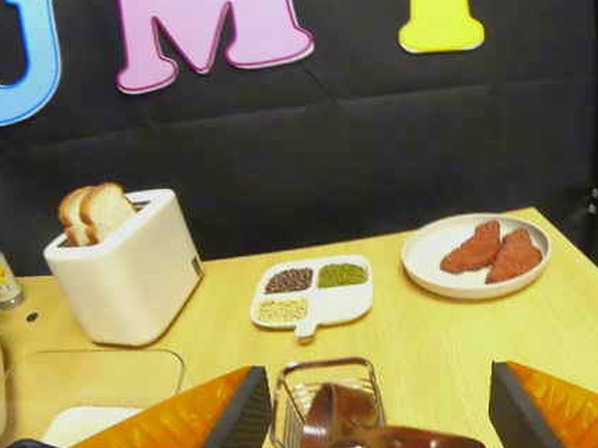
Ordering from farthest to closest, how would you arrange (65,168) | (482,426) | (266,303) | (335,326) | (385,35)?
(65,168), (385,35), (266,303), (335,326), (482,426)

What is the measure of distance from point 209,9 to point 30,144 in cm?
45.2

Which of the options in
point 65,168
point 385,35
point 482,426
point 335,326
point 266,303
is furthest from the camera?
point 65,168

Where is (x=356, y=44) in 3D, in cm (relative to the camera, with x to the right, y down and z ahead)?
(8.9, -34.1, 69.5)

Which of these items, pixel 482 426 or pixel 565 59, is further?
pixel 565 59

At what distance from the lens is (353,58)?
705 mm

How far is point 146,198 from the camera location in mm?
631

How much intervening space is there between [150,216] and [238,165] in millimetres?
245

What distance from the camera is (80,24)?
667 mm

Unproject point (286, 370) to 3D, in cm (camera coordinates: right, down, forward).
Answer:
(-1.3, 12.9, 33.4)

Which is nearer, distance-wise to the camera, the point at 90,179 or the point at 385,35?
the point at 385,35

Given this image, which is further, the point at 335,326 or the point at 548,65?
the point at 548,65

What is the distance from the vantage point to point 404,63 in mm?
708

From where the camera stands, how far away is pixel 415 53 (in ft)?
2.300

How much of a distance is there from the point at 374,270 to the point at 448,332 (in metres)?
0.178

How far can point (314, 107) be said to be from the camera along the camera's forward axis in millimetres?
739

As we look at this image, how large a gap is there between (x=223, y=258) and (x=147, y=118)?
12.77 inches

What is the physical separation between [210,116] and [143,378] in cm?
49.0

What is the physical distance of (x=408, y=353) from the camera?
44.2cm

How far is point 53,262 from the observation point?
50.3 centimetres

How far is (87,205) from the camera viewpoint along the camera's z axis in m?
0.516

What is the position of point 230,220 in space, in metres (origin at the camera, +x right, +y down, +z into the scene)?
(-0.127, -0.005, 0.824)

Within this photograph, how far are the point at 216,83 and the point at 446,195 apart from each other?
477 millimetres
